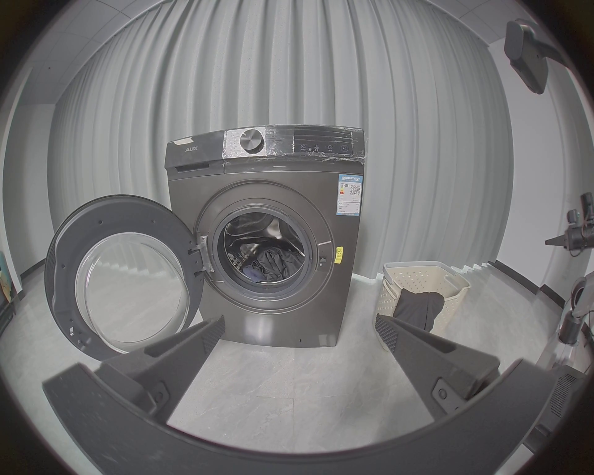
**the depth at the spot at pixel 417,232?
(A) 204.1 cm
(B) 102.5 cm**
(B)

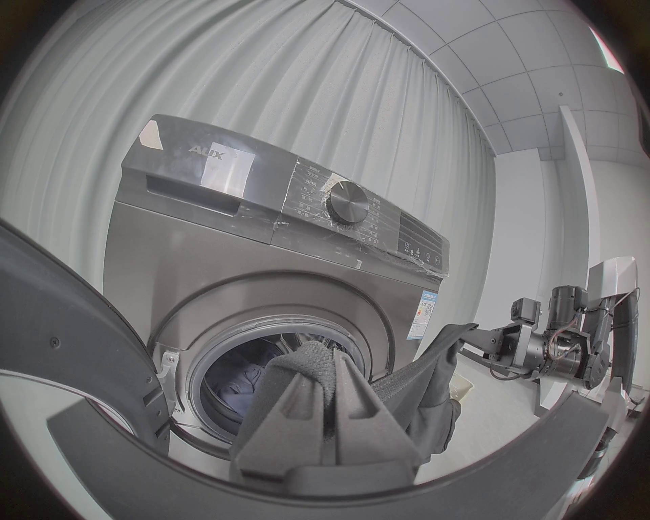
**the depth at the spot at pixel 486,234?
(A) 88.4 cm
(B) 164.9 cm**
(B)

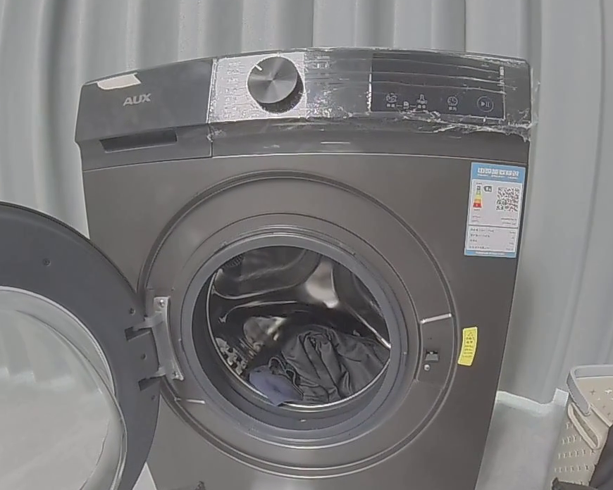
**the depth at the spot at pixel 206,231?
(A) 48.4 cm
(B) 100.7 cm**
(A)

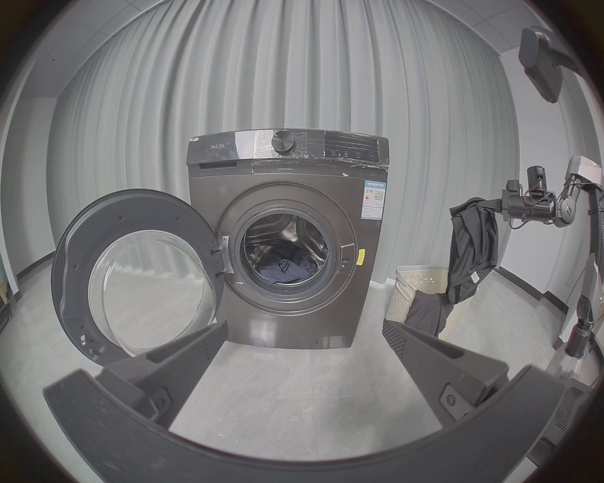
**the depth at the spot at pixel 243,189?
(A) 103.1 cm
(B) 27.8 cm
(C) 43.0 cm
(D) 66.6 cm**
(C)

